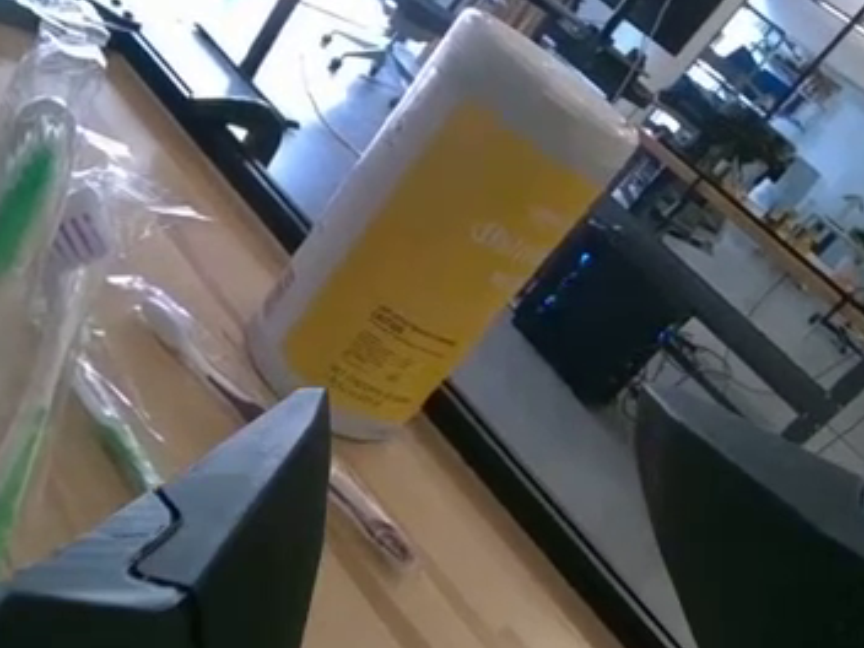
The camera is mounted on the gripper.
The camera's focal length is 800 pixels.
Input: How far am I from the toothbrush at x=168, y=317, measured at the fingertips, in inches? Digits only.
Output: 12.9
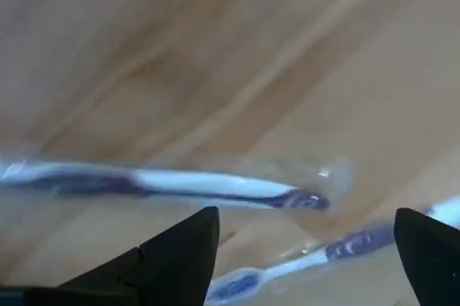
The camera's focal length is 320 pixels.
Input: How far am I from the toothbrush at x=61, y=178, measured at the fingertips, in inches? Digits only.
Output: 3.4
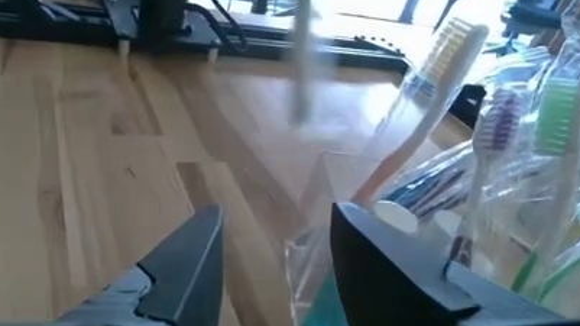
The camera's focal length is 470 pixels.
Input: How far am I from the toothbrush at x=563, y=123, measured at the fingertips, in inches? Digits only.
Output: 5.5
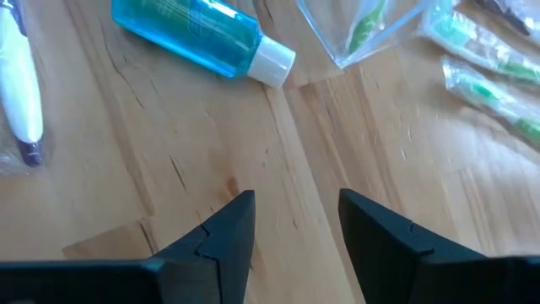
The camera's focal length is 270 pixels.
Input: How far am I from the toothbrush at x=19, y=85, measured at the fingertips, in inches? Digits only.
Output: 5.2
